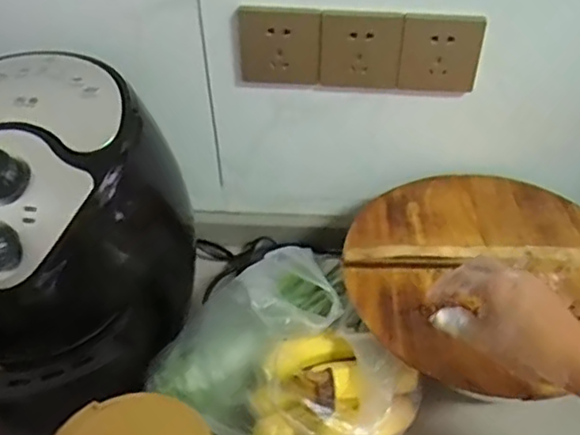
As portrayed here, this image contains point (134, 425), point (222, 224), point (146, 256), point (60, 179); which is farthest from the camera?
point (222, 224)

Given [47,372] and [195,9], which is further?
[195,9]

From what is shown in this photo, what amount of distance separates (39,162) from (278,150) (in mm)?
307

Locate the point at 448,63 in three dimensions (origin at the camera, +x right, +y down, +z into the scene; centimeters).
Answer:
(17.1, -16.6, 65.5)

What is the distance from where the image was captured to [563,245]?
2.119ft

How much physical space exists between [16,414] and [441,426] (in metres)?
0.42

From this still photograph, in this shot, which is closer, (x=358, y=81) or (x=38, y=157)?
(x=38, y=157)

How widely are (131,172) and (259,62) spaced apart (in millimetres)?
186

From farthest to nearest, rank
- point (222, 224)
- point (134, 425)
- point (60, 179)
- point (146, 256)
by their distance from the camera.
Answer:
point (222, 224), point (146, 256), point (60, 179), point (134, 425)

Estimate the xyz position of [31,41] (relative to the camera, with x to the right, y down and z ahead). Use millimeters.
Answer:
(-294, -200, 718)

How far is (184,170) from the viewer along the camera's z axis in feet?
2.63

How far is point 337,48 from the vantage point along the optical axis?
66.2 centimetres

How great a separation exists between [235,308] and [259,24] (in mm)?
293

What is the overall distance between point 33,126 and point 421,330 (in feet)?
1.32

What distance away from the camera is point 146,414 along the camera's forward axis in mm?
439

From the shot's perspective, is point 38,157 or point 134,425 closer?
point 134,425

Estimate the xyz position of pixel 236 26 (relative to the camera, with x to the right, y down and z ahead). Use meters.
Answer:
(-0.057, -0.202, 0.654)

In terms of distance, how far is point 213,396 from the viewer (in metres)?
0.56

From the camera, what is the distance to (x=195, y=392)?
1.851 feet

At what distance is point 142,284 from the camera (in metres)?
0.64

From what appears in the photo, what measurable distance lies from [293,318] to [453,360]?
0.15 meters

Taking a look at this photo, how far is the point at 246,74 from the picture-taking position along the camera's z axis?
0.69m

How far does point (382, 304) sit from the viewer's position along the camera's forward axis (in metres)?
0.60
